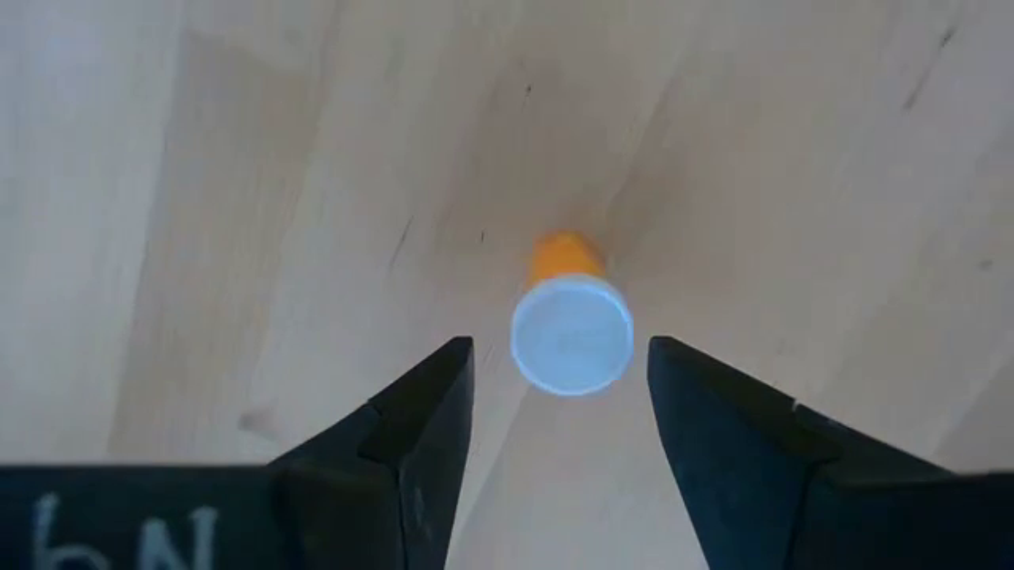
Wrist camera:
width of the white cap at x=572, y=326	0.025 meters
